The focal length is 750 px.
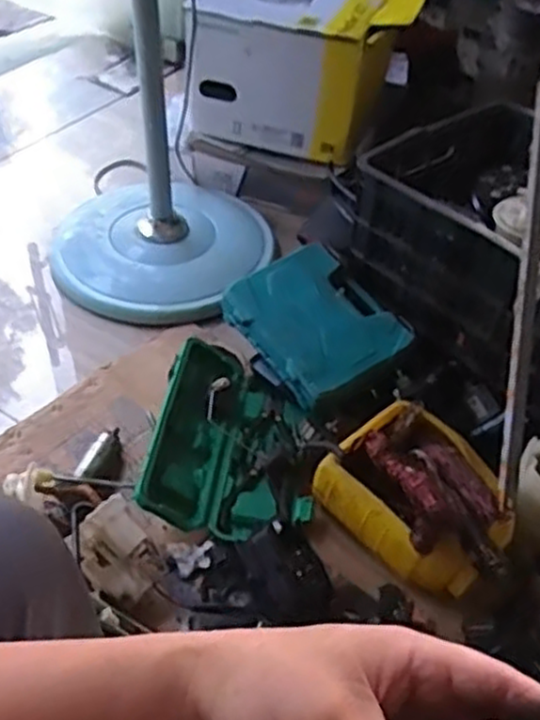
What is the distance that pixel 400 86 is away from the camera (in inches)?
63.13

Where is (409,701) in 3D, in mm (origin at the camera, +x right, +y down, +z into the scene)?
(54, 131, 279)

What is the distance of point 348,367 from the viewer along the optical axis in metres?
1.050

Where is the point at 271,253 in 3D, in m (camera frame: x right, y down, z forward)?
(0.002, -0.186, 1.327)

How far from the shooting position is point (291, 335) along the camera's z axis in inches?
42.23

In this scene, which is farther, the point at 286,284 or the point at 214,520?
the point at 286,284

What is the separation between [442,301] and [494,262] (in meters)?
0.102

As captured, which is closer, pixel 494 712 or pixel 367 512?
pixel 494 712

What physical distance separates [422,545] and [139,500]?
329 mm

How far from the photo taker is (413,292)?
1.115 m

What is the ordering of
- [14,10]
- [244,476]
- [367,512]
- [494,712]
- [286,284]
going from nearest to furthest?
[494,712], [367,512], [244,476], [286,284], [14,10]

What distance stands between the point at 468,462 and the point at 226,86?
0.826m

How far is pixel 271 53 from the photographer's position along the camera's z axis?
128.0 cm

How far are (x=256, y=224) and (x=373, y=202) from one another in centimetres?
33.1

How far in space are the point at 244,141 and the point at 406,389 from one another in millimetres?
614

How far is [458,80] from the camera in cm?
159.7

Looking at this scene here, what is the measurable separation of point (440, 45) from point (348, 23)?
38.4cm

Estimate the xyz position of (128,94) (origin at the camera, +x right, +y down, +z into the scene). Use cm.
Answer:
(-35.5, -66.2, 190.3)

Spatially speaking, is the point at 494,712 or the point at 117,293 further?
the point at 117,293

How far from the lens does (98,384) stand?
3.624 feet

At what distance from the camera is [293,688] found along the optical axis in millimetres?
267

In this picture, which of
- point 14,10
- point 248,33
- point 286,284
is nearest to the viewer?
point 286,284

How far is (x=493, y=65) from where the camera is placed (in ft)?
4.406
